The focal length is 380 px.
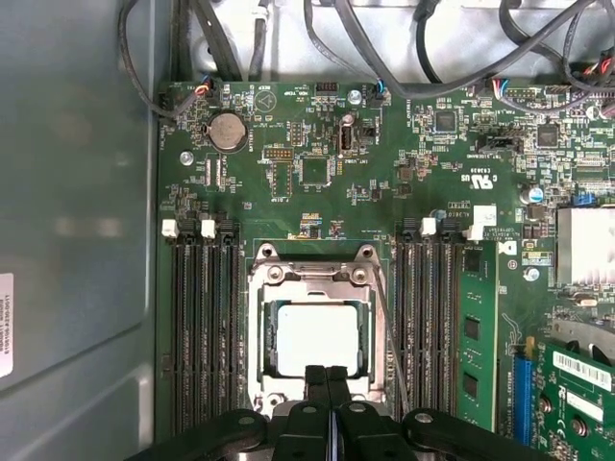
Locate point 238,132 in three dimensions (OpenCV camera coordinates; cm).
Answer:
(-3.6, -5.6, 20.9)

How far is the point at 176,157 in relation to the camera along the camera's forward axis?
0.215 m

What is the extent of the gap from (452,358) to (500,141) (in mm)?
122

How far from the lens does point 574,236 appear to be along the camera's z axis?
203 mm

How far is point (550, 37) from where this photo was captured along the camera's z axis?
0.216 metres

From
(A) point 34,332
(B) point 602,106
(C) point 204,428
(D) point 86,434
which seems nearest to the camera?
(C) point 204,428

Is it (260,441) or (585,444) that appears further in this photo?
(585,444)

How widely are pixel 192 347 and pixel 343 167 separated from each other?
5.17 inches

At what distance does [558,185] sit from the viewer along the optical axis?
0.703ft

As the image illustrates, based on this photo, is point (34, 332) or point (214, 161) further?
point (214, 161)

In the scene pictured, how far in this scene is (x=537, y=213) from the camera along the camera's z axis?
0.691 ft

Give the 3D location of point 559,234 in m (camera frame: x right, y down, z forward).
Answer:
(0.142, 0.000, 0.211)

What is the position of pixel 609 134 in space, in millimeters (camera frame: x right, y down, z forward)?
(173, -57, 215)

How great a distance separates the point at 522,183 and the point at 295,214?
0.130 m

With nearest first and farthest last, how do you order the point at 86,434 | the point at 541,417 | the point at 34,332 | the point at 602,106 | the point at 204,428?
1. the point at 204,428
2. the point at 34,332
3. the point at 86,434
4. the point at 541,417
5. the point at 602,106

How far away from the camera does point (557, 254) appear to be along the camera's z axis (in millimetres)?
214

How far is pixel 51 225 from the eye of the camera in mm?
131

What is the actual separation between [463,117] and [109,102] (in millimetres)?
184

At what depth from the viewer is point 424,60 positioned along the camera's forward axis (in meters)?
0.218

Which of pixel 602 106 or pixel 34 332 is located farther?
pixel 602 106

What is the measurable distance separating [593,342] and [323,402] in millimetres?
128

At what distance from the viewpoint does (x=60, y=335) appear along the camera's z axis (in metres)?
0.136

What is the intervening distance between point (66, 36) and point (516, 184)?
8.87 inches
